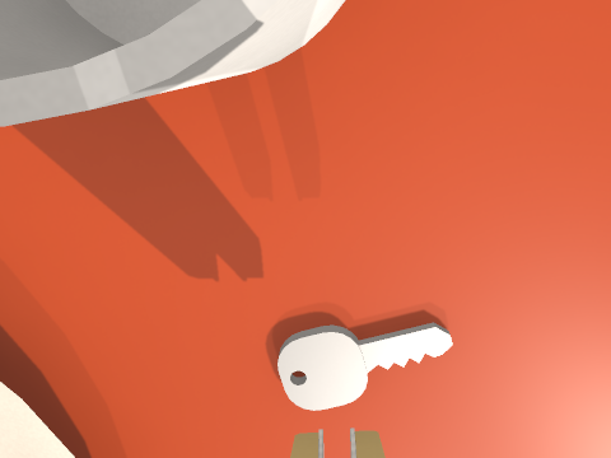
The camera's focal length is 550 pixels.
At what distance from the camera does the key at pixel (349,360) appear?
(A) 0.13 meters (B) 0.07 meters
A
Tell me how far into the scene the surface at (126,281) sits, measured from the camera.
(A) 0.13 meters (B) 0.21 meters
A
Taking 0.05 meters as the threshold, is the surface at (250,88) beyond it from the camera?
(A) No (B) Yes
B
Quick sanity check: the surface at (442,140) more than 0.2 meters out from the camera?
(A) No (B) Yes
A
What depth would a depth sensor at the camera report for the surface at (299,387)?
(A) 0.30 meters (B) 0.13 meters (C) 0.20 meters
B
How far does the surface at (40,224) lie from the point of view of this shot?
(A) 0.07 meters (B) 0.13 meters
B
